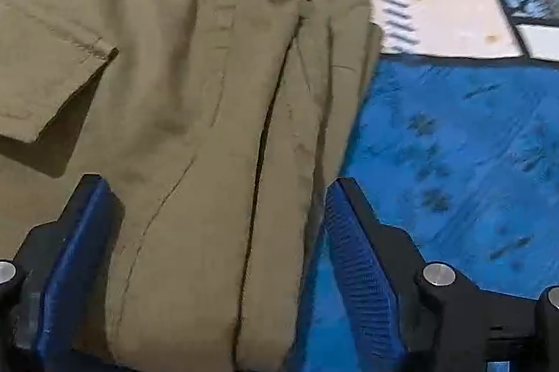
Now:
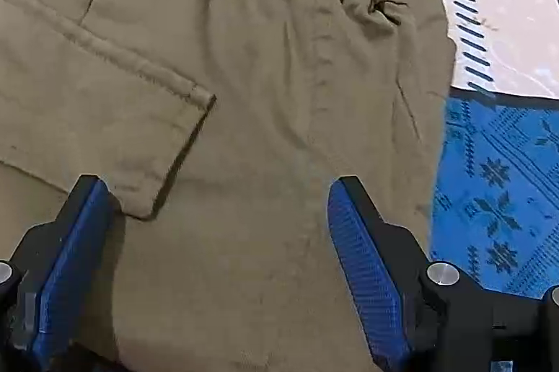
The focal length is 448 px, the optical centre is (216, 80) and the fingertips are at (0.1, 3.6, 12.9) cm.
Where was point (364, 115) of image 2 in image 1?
[261, 72]
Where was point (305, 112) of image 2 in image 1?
[204, 72]
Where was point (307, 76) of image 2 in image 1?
[208, 40]
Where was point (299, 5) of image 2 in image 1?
out of view
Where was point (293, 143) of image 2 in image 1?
[192, 98]
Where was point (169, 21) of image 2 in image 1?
out of view
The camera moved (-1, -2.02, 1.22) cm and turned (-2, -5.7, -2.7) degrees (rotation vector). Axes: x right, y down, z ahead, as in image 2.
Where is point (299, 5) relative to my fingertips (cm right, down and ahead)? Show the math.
Match in image 1: out of view, so can't triangulate
Depth: about 15.7 cm
Right of the camera = (x - centre x) * depth / focal length = (299 - 216) * 15.7 / 448 = 2.9 cm
Down from the camera = (y - centre y) * depth / focal length = (5 - 80) * 15.7 / 448 = -2.6 cm
From the fingertips = (right, down, depth) - fingertips = (2.9, -2.6, 15.7) - (0.1, 3.6, 12.9) = (2.8, -6.2, 2.8) cm
Between the fingers? no
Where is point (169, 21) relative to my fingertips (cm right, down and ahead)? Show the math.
Match in image 1: out of view, so can't triangulate
Depth: about 15.0 cm
Right of the camera = (x - centre x) * depth / focal length = (169 - 216) * 15.0 / 448 = -1.6 cm
Down from the camera = (y - centre y) * depth / focal length = (21 - 80) * 15.0 / 448 = -2.0 cm
From the fingertips = (right, down, depth) - fingertips = (-1.6, -2.0, 15.0) - (0.1, 3.6, 12.9) = (-1.7, -5.6, 2.1) cm
Between the fingers? no
